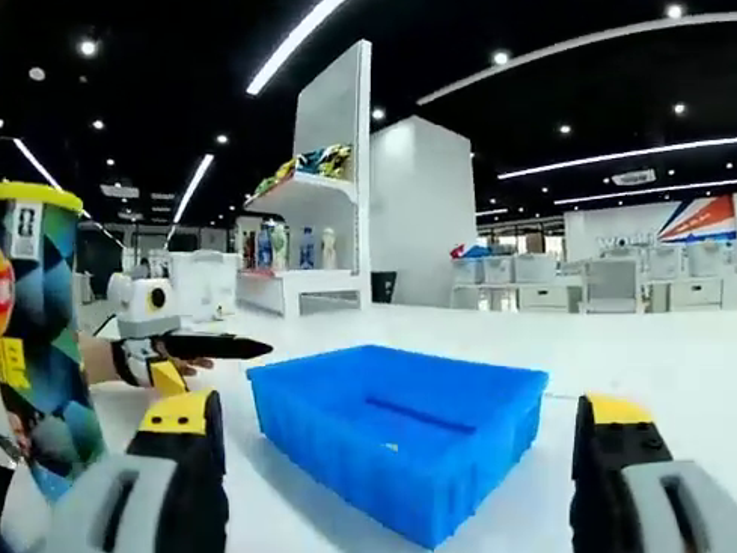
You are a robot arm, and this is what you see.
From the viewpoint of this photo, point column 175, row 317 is 33.3 centimetres away.
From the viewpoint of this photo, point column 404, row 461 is 13.9 centimetres away.
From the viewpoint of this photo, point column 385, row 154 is 330.4 centimetres away.
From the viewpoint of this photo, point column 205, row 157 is 424.7 centimetres away.
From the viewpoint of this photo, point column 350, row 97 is 136.6 centimetres away.
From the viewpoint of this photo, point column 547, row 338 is 61.4 centimetres away.
